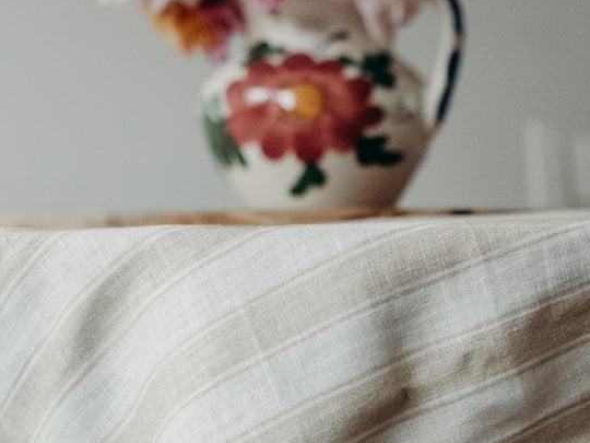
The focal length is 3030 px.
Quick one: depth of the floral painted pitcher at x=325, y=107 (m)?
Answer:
about 1.92 m
